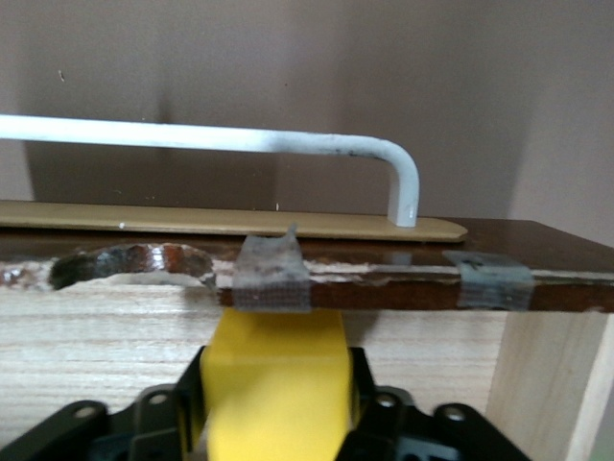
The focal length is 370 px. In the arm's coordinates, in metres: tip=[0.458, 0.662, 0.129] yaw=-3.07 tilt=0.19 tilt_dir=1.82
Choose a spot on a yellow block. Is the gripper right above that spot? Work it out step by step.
Yellow block: pixel (276, 383)
Where the gripper would land: (284, 367)
Offset right in the picture ≈ -0.001 m
Offset up in the picture ≈ 0.022 m (measured in the arm's xy plane; from this camera angle, the point appears below the landing spot)
Picture right, in the arm's axes = (cos(yaw), sin(yaw)) = (cos(-3.07), sin(-3.07)) = (-0.997, -0.072)
Picture up, in the arm's axes = (-sin(yaw), cos(yaw)) = (0.072, -0.997)
Move = offset right × picture right + offset up × picture up = -0.001 × (-0.997, -0.072) + 0.022 × (0.072, -0.997) = (0.003, -0.022) m
Goal = tip + move = (0.458, 0.662) + (0.003, -0.022) = (0.461, 0.640) m
Length of the move = √(0.003² + (-0.022)²) = 0.022 m
Lined up (within 0.02 m)? 0.022 ≥ 0.02, so no
